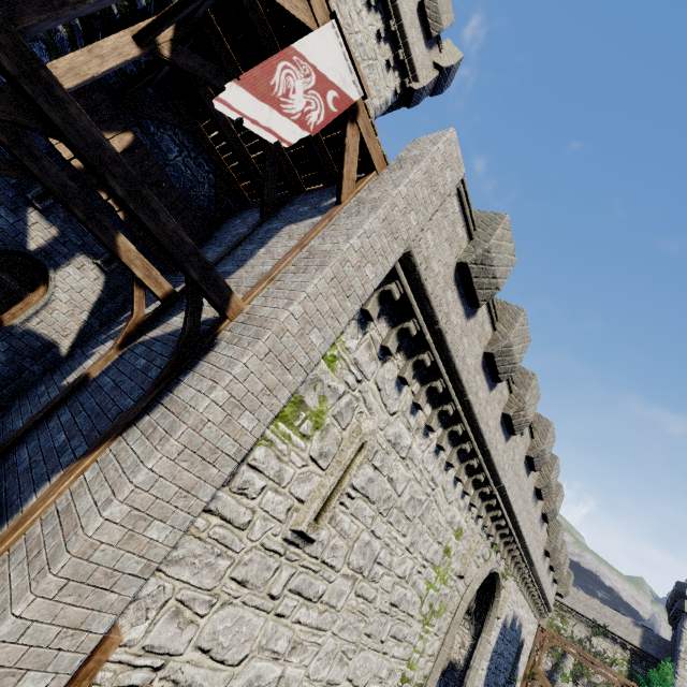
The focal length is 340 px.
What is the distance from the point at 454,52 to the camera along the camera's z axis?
1619 centimetres

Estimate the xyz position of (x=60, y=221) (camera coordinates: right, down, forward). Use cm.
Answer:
(-633, -273, 769)

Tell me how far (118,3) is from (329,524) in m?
10.3

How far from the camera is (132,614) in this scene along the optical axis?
14.0ft

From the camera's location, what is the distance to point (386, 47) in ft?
46.2

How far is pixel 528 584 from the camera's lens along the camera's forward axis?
769 inches

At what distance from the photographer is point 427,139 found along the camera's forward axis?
6977 millimetres

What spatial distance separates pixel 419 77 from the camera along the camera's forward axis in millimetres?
15195

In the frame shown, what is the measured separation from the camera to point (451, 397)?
342 inches

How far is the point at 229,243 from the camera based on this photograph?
842 cm

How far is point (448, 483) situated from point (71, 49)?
13.0 meters

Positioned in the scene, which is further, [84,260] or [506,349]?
[506,349]

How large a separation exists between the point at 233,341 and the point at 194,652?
455 cm

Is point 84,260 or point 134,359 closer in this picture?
point 134,359

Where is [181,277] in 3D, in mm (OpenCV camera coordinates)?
(-3865, -1580, 8219)

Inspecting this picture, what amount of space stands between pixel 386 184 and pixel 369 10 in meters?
12.0

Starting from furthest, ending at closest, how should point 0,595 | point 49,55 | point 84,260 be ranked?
point 84,260
point 49,55
point 0,595

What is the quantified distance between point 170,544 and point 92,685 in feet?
6.52

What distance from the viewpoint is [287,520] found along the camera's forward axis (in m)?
5.87

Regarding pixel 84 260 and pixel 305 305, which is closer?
pixel 305 305

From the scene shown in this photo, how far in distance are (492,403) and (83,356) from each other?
10.7 metres

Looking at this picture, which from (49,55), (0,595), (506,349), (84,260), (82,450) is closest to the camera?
(0,595)

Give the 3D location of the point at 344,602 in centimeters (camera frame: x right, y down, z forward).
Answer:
(1, 560, 742)
